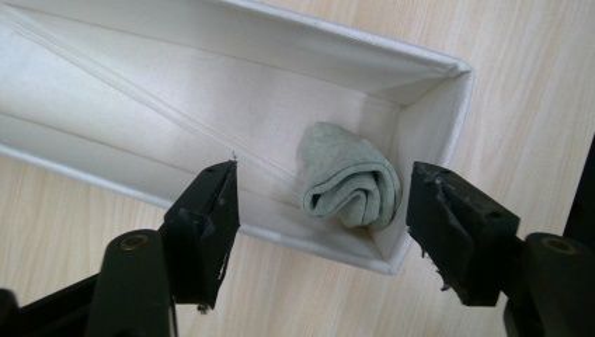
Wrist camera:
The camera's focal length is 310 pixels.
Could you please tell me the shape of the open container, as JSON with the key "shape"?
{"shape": "rectangular"}

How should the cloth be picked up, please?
Pinch it gently from both sides and lift.

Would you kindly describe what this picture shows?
A pair of black gripper fingers is positioned above a white fabric-covered bin holding a rolled-up grey-green cloth, on a light wood-grain surface.

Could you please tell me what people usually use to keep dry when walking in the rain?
An umbrella or a raincoat.

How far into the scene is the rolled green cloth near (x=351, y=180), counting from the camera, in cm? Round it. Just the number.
15

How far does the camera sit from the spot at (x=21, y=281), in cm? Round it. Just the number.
27

